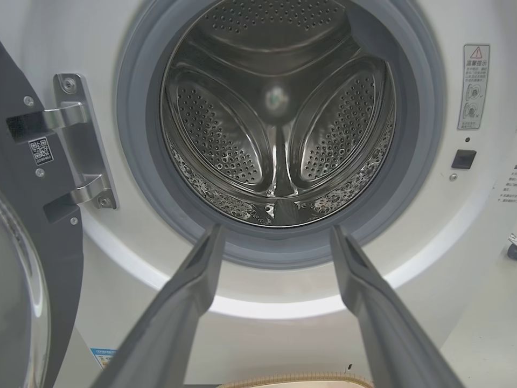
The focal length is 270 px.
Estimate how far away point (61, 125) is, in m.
0.23
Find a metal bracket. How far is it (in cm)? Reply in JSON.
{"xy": [70, 119], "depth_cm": 23.3}
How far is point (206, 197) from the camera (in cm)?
35.6
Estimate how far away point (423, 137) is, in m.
0.25
